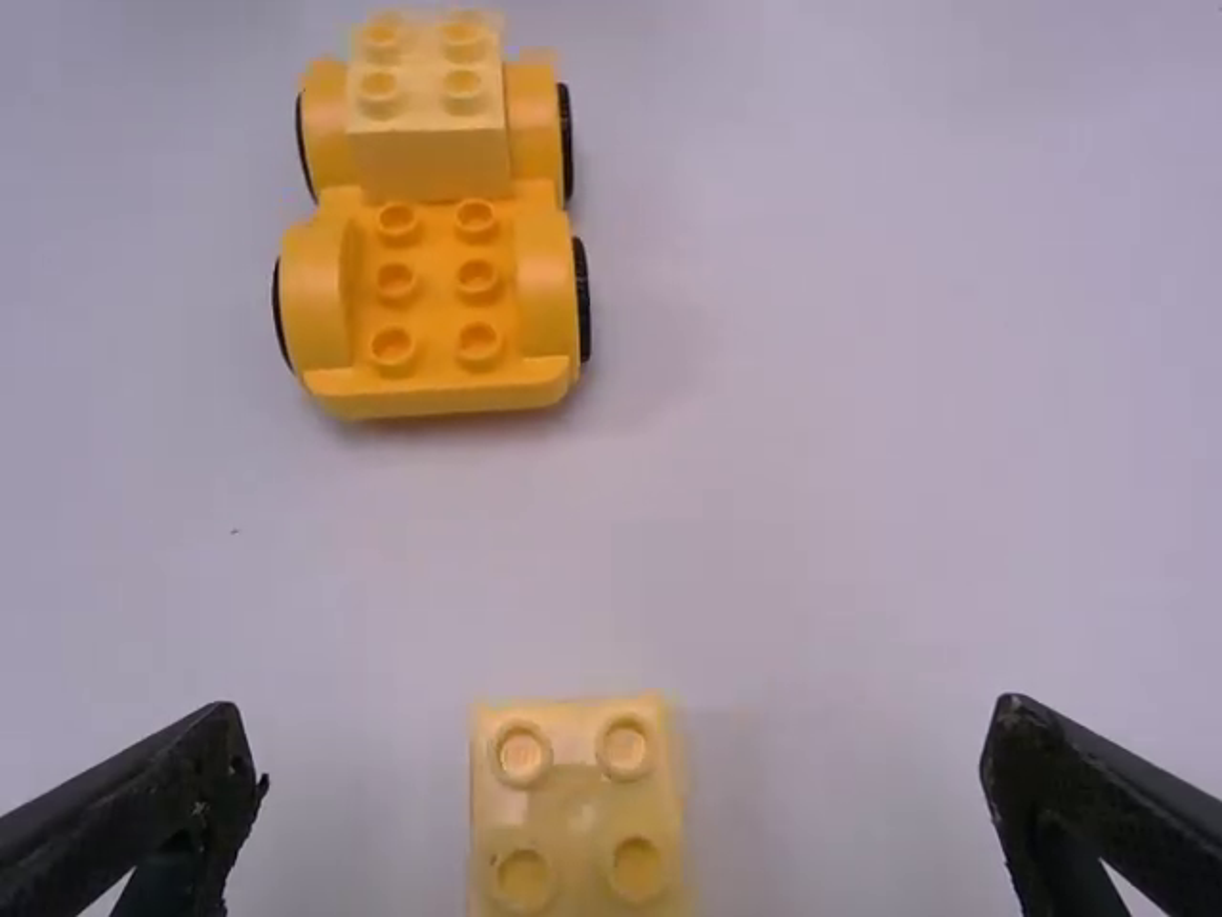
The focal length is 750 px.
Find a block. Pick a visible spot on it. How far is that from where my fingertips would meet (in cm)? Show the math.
Where the fingertips would meet: pixel (618, 742), depth ≈ 9.5 cm
Block: pixel (575, 778), depth ≈ 11.3 cm
Forward = object depth - fingertip depth = 11.3 - 9.5 = 1.8 cm
Right of the fingertips ≈ -0.6 cm
Down from the fingertips ≈ 1.2 cm
Total distance = √(forward² + right² + down²) = √(1.8² + (-0.6)² + 1.2²) = 2.2 cm
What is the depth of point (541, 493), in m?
0.15
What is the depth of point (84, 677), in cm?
13.3
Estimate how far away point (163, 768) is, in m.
0.08
